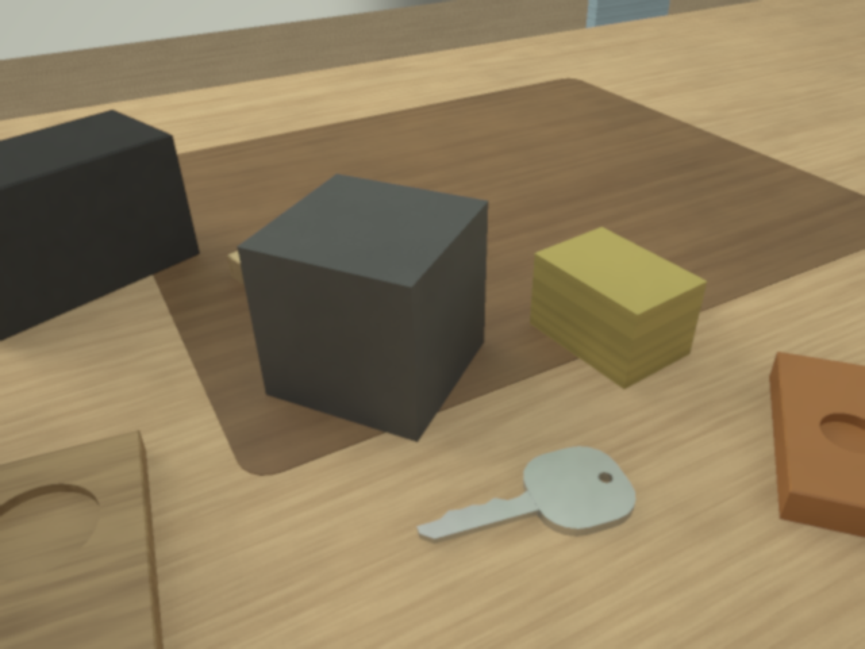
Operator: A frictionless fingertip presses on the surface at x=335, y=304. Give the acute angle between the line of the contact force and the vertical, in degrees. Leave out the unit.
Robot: 90
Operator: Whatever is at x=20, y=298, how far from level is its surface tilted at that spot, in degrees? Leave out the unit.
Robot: 90
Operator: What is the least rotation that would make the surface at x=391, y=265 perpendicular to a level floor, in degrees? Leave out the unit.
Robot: 90
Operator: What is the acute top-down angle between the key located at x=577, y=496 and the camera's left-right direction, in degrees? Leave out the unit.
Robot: 18
